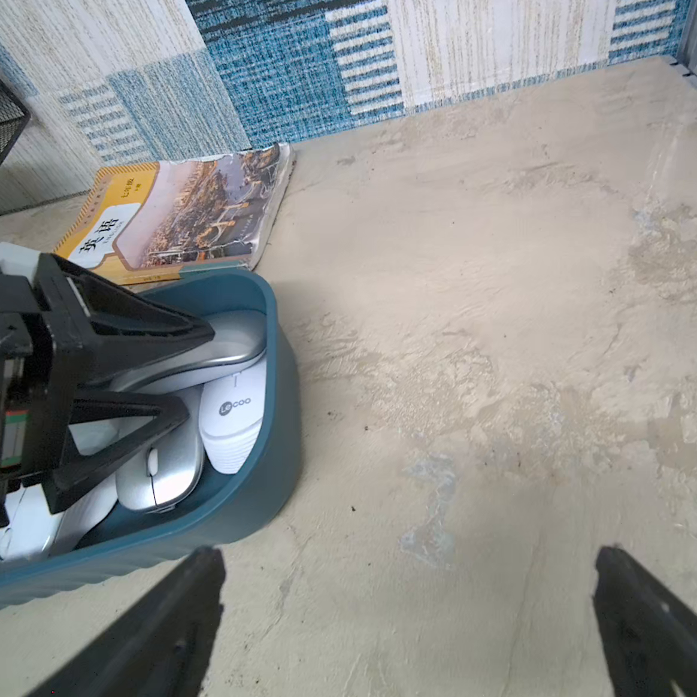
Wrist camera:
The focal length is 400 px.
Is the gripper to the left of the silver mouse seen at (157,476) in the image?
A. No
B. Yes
A
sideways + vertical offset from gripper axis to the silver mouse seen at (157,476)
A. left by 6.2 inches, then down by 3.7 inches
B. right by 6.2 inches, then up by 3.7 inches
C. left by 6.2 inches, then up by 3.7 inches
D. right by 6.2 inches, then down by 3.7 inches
A
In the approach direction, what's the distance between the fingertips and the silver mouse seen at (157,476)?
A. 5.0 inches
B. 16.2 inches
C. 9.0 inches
A
